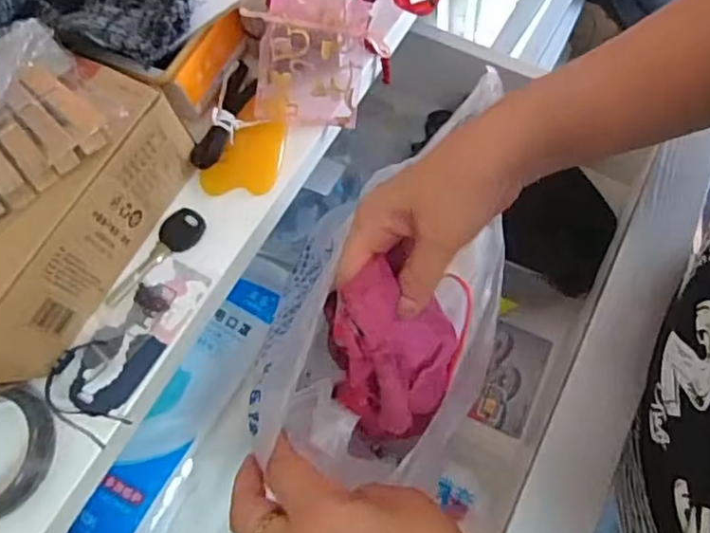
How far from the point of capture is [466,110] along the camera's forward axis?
1.178 feet

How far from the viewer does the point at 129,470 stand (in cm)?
45.8

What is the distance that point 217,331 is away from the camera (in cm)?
49.4

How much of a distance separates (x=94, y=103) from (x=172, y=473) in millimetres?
256

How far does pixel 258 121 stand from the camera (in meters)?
0.437

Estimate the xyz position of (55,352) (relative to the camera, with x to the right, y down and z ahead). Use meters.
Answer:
(-0.171, 0.046, 0.391)

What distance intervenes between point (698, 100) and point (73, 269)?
375mm

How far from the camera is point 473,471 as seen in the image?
499 mm

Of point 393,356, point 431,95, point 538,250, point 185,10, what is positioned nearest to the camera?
point 393,356

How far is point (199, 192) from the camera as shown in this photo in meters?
0.426

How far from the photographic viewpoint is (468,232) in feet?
1.091

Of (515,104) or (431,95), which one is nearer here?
(515,104)

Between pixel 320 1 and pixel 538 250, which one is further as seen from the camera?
pixel 538 250

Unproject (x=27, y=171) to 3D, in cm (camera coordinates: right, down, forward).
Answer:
(-17.0, -5.3, 34.4)

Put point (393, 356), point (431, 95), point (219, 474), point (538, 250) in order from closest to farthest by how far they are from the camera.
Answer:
point (393, 356), point (219, 474), point (538, 250), point (431, 95)

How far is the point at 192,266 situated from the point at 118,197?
6.2cm

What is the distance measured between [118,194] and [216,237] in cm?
6.7

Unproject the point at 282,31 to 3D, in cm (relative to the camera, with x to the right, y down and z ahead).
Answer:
(-4.7, -15.5, 40.2)

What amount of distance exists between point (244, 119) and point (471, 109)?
164mm

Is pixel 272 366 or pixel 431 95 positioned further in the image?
pixel 431 95

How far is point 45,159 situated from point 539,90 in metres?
0.268

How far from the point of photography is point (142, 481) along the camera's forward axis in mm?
458

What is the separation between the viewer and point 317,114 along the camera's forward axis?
437mm
